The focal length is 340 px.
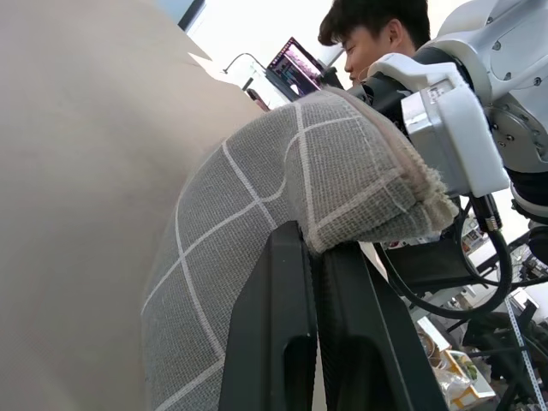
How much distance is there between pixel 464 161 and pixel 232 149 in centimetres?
8.3

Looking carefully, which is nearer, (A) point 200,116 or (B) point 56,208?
(B) point 56,208

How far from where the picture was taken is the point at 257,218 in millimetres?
113

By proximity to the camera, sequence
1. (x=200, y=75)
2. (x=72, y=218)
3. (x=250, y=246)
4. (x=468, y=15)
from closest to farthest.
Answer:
1. (x=250, y=246)
2. (x=72, y=218)
3. (x=468, y=15)
4. (x=200, y=75)

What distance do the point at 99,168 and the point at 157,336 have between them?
0.320 ft

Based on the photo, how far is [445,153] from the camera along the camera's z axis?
4.62 inches

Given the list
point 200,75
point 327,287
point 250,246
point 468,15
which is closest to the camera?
point 327,287

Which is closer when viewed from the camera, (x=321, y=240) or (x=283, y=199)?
(x=321, y=240)

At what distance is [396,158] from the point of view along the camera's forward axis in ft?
0.237

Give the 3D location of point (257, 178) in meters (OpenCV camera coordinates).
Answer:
(-0.006, -0.010, 0.123)

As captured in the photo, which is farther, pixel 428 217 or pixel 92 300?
pixel 92 300

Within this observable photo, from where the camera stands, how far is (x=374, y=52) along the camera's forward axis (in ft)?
2.646

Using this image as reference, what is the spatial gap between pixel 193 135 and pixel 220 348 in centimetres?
22.1

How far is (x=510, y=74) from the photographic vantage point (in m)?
0.181

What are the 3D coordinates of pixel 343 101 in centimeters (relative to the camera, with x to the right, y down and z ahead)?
(2.2, -3.2, 10.4)

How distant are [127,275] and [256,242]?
51 millimetres

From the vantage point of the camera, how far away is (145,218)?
6.37 inches

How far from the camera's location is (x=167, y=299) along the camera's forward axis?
119mm

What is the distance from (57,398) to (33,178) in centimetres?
8.9

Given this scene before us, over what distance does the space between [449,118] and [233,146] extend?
78mm

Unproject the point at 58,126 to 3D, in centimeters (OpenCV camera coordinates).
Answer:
(-11.0, -4.1, 17.3)

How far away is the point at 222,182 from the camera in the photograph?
5.17 inches

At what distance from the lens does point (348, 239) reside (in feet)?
0.250
